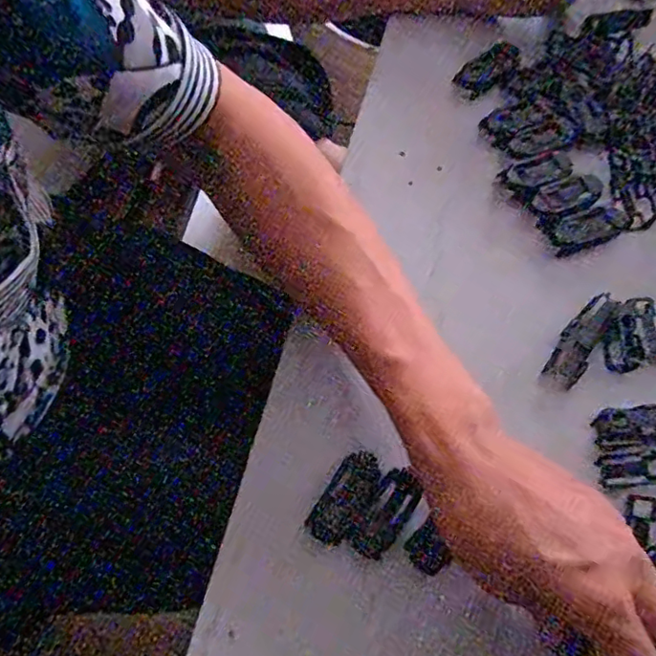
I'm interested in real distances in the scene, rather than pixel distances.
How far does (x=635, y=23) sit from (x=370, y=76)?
0.20m

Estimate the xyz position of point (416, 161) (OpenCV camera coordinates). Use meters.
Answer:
(0.079, -0.149, 0.505)

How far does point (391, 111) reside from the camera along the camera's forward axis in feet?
1.58

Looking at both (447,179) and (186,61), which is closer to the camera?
(186,61)

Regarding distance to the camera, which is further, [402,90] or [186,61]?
[402,90]

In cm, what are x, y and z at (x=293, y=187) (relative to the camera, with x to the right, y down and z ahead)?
(-1.7, -6.9, 27.6)

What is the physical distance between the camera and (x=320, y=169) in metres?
0.29

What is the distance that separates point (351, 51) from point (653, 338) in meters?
0.32

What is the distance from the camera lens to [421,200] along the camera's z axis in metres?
0.51

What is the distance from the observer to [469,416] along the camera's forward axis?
0.26 m

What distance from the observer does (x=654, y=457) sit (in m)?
0.32

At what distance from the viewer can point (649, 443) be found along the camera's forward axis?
323mm

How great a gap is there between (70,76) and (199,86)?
0.06 metres

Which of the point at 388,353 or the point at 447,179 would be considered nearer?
the point at 388,353

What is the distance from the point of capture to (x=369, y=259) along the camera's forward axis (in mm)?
282

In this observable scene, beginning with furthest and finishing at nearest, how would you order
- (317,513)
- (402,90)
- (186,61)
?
1. (402,90)
2. (317,513)
3. (186,61)

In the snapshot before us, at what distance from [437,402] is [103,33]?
8.26 inches

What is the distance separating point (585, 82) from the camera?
41.0 cm

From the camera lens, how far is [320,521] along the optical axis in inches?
12.00

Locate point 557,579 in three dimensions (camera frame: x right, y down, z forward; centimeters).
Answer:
(9.3, 10.2, 22.9)

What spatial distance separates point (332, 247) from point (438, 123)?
256mm

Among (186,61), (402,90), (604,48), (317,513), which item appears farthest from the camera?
(402,90)
